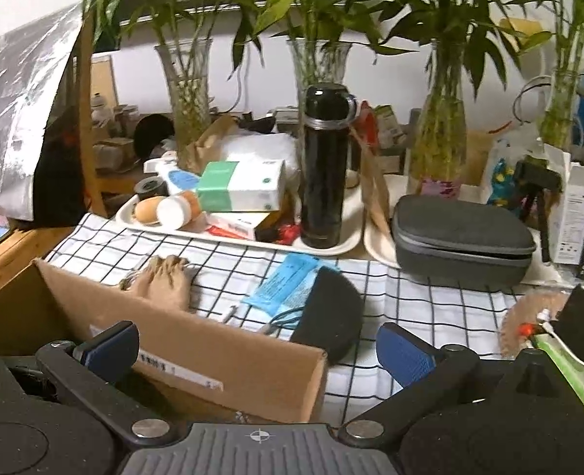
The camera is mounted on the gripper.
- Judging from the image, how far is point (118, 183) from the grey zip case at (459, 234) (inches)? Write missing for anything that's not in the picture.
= 36.2
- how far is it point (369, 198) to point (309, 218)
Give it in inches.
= 4.1
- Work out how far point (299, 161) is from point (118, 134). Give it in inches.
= 33.0
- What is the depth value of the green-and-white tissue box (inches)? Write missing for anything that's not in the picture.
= 21.8
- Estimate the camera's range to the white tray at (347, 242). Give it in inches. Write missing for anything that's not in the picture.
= 22.2
